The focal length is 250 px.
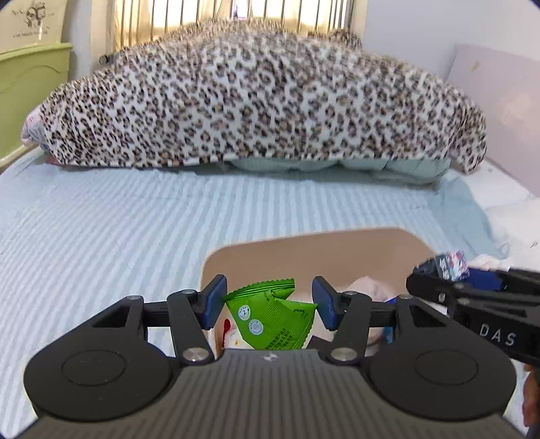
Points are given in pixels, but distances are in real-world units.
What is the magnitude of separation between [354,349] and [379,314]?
34 mm

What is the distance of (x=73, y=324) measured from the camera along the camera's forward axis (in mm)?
252

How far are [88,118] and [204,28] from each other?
89.2 cm

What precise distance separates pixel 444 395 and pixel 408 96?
675 mm

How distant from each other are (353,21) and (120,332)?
1559 mm

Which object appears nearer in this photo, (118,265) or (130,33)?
(118,265)

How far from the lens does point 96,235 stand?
399 mm

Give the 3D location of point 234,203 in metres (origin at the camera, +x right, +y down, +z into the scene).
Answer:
(-0.078, -0.035, 0.531)

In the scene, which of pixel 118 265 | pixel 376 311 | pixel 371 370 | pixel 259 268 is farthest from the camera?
pixel 118 265

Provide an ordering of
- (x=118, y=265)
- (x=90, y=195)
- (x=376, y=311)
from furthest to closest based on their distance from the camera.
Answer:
(x=90, y=195) → (x=118, y=265) → (x=376, y=311)

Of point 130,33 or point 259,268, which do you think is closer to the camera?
point 259,268

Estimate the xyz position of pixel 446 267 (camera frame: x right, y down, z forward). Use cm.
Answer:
(12.5, 3.4, 14.6)

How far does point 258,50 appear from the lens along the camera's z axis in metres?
0.52

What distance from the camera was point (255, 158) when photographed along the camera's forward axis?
609 millimetres

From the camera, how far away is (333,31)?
1.02 metres

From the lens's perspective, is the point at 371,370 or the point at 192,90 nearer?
the point at 371,370

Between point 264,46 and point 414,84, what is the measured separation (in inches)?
15.79

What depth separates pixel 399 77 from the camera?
51.2 centimetres

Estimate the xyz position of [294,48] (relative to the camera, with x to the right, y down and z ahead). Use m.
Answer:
(0.062, -0.443, 0.539)

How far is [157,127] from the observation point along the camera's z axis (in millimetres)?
543

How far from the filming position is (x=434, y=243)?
474 mm

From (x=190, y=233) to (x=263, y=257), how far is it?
0.20m

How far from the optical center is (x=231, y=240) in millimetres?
444
